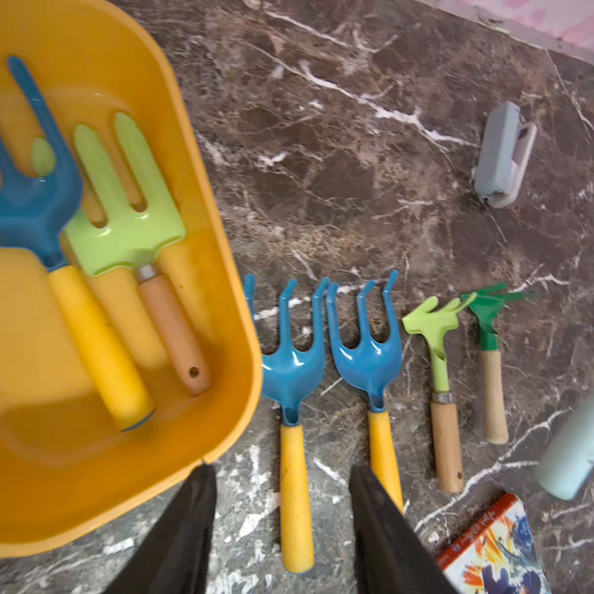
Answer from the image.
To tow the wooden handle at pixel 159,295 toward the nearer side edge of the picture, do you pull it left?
yes
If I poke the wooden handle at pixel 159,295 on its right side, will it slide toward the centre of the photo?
no
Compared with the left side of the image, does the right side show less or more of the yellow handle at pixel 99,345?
less
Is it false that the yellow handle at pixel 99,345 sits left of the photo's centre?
no
